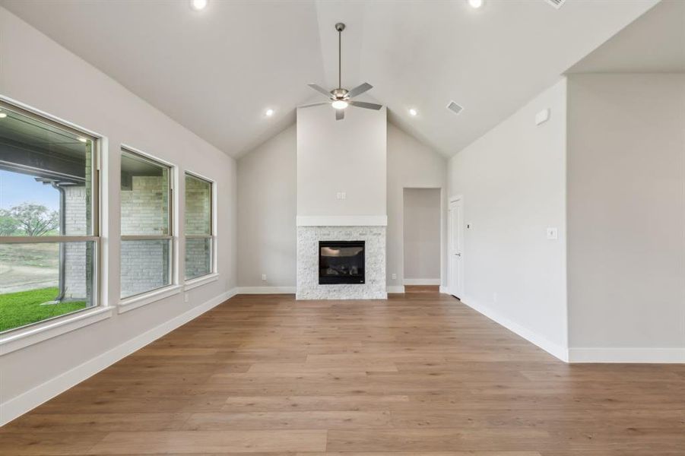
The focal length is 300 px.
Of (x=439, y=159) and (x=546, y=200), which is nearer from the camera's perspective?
(x=546, y=200)

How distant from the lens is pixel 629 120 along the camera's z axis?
2939 millimetres

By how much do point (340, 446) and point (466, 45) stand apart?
384 centimetres

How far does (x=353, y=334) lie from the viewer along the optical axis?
149 inches

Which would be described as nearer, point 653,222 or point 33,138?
point 33,138

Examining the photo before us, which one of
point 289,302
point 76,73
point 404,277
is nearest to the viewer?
point 76,73

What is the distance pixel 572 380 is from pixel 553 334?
24.2 inches

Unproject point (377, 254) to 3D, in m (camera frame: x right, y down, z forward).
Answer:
(0.68, 0.52, 5.88)

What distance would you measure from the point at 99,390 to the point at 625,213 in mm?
4906

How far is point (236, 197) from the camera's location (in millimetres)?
6379

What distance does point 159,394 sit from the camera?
2367 mm

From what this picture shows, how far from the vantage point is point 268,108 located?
5211mm

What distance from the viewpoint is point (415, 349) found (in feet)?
10.8

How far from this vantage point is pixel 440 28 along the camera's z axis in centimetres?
326

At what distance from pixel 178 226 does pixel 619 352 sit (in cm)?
526

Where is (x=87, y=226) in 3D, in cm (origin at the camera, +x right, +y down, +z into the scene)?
(-235, -1, 279)

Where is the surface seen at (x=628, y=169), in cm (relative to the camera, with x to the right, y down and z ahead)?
(276, -56, 293)

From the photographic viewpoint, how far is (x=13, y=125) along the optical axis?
2199 mm

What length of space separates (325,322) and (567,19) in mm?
4109

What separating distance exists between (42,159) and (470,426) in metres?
3.81

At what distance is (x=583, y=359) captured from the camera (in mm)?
2918

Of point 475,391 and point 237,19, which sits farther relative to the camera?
point 237,19

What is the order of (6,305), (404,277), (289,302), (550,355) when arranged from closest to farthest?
(6,305), (550,355), (289,302), (404,277)
